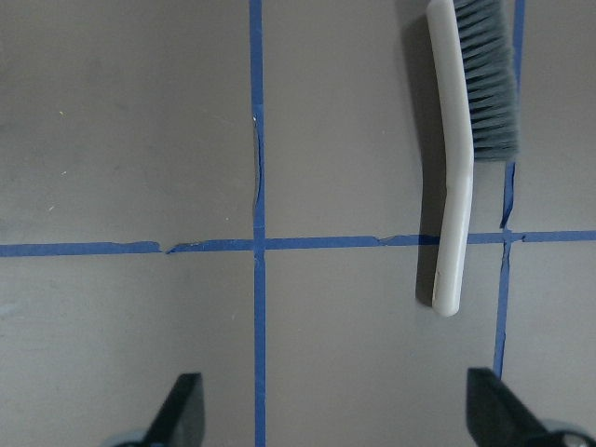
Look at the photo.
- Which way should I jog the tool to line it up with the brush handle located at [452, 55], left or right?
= right
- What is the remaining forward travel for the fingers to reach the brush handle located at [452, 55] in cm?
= 22.6
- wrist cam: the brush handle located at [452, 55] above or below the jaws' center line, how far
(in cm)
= 17.9 up
